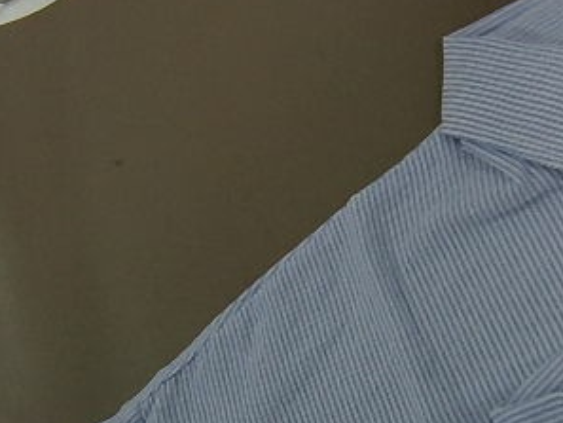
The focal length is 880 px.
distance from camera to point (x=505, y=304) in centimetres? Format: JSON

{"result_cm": 31.7}

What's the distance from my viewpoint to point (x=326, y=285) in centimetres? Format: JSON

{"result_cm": 35.2}

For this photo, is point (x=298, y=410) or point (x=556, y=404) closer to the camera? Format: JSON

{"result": "point (x=556, y=404)"}

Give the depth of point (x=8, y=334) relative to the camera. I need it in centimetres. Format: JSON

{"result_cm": 42.0}

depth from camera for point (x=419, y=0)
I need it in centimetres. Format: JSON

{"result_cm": 38.0}

